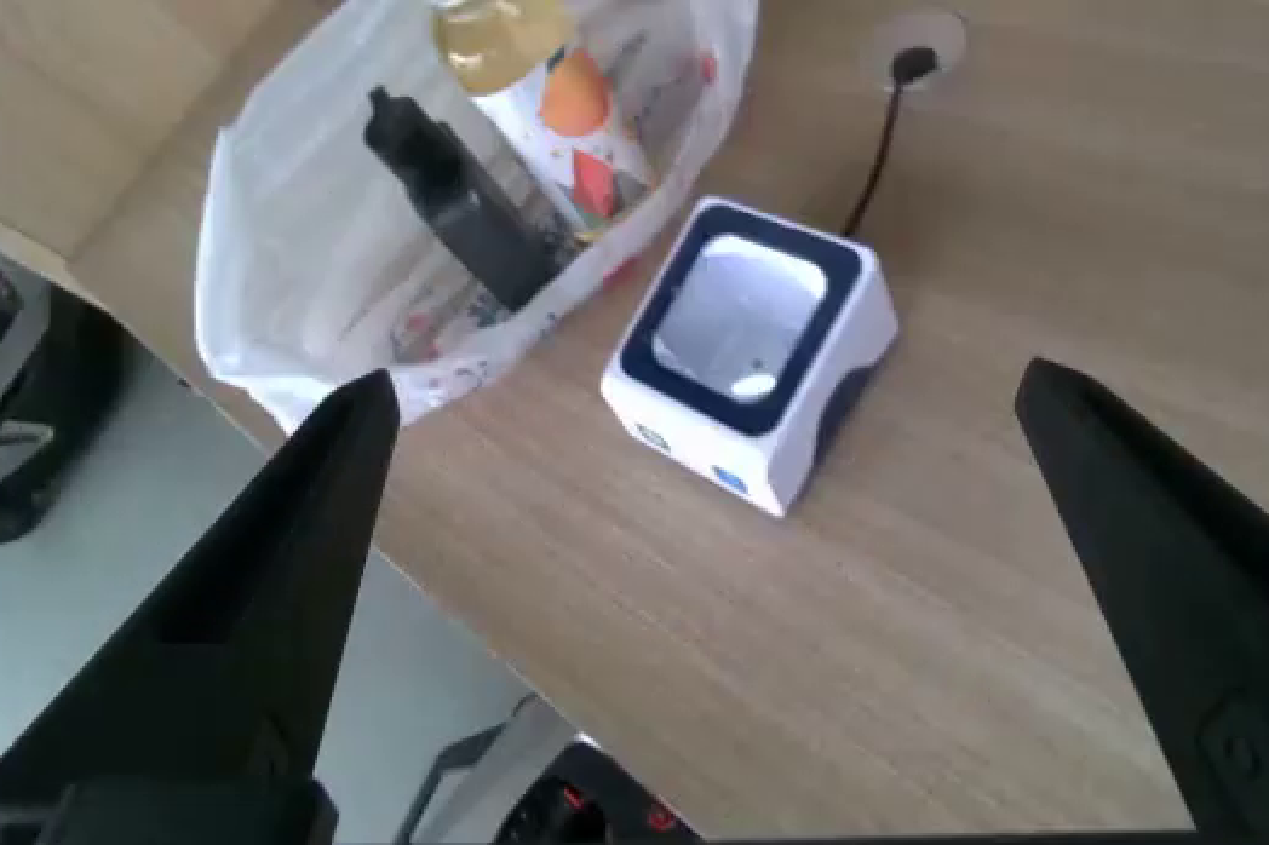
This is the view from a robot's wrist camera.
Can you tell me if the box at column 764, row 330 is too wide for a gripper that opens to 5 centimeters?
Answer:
yes
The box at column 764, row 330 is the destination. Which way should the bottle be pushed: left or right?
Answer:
right
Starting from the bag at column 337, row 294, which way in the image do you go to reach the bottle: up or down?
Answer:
up
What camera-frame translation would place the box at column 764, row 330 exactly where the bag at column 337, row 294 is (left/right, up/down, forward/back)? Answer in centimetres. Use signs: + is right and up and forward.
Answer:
[-24, 4, 13]
